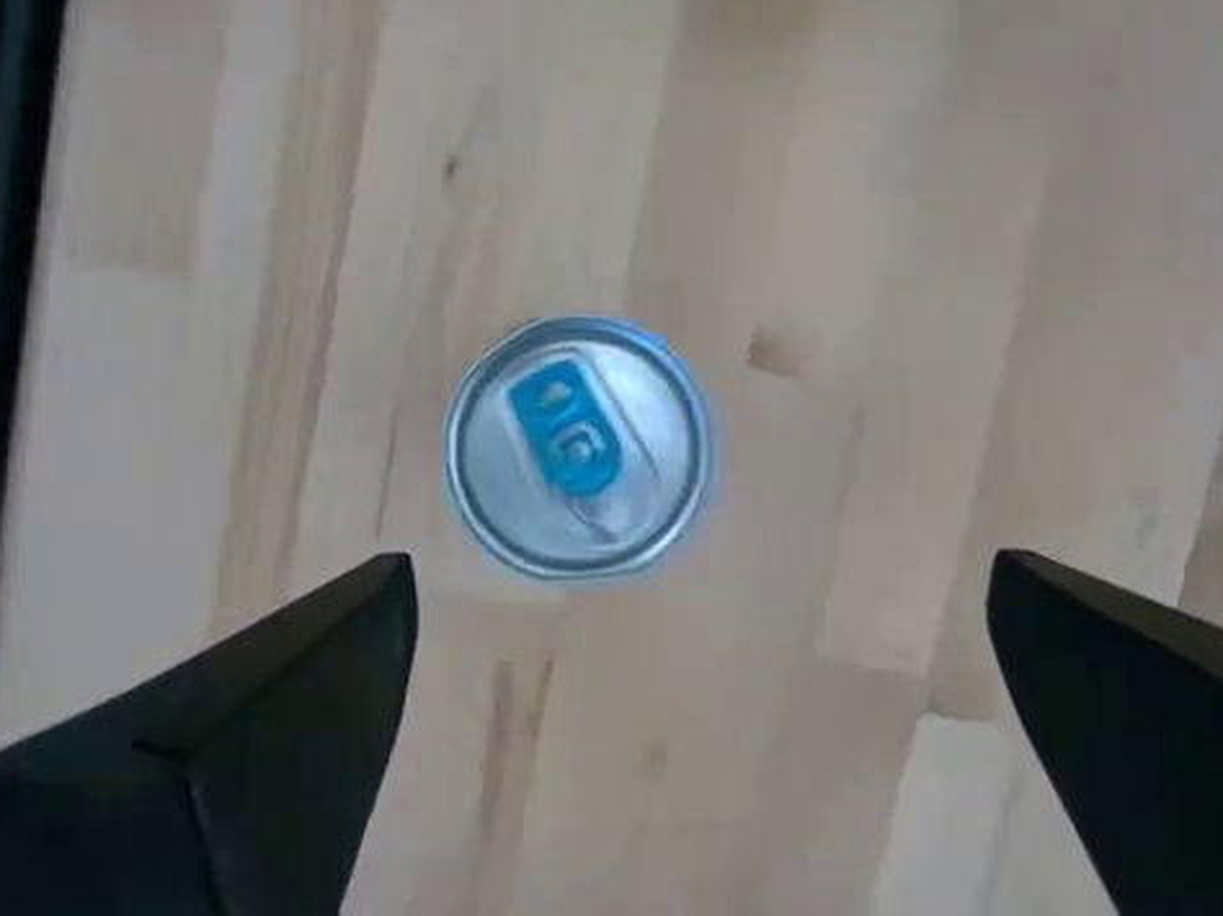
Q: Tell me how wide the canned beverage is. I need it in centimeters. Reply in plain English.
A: Just about 9.2 centimetres.
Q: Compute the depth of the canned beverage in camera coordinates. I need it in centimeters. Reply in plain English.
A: About 28.8 centimetres from the camera.
